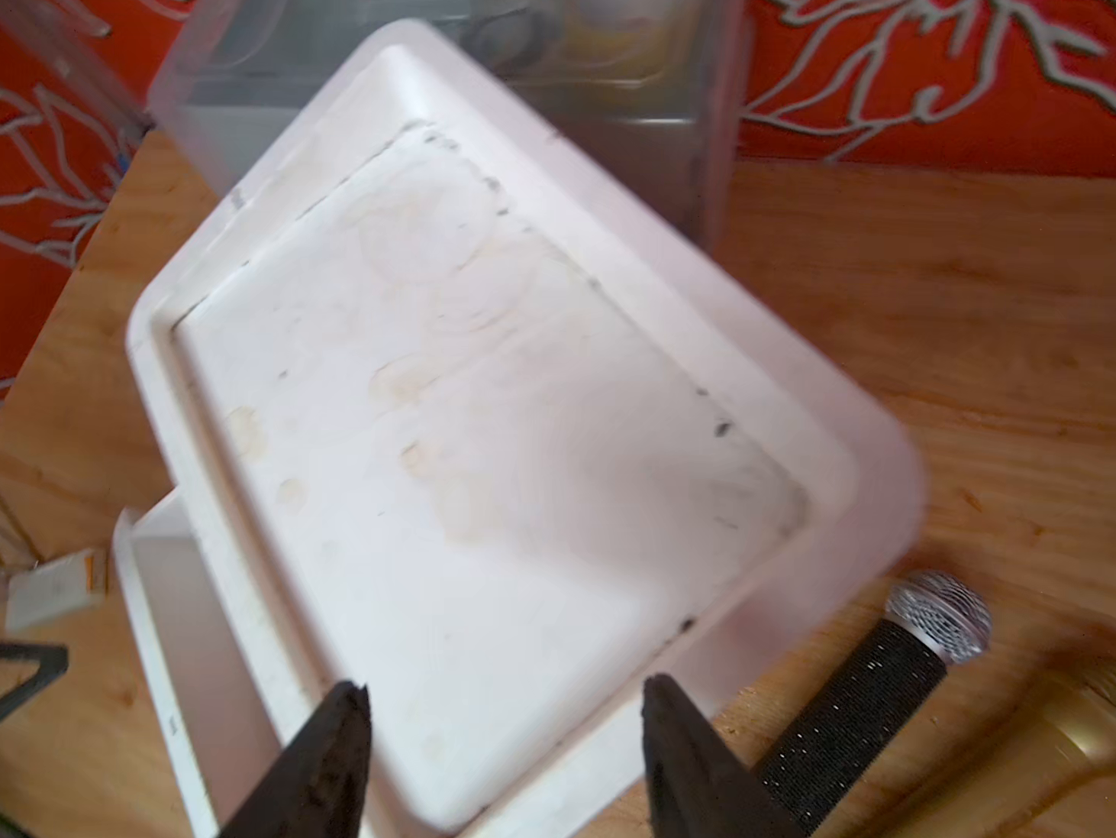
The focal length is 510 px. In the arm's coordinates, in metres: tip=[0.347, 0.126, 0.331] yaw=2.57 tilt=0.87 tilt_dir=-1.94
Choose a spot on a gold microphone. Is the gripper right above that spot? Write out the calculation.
Gold microphone: at (1095, 718)
Going straight down, the gripper lands at: (558, 678)
Error right in the picture ~ 0.265 m
Error up in the picture ~ -0.024 m
Picture right, in the arm's axes = (cos(yaw), sin(yaw)) = (cos(2.57), sin(2.57)) = (-0.841, 0.541)
Picture up, in the arm's axes = (-sin(yaw), cos(yaw)) = (-0.541, -0.841)
Move = error right * picture right + error up * picture up = 0.265 * (-0.841, 0.541) + (-0.024) * (-0.541, -0.841) = (-0.210, 0.164) m
Target = tip + move = (0.347, 0.126) + (-0.210, 0.164) = (0.137, 0.290) m
Length of the move = sqrt((-0.210)**2 + 0.164**2) = 0.266 m
Lined up (within 0.02 m)? 0.266 >= 0.02, so no
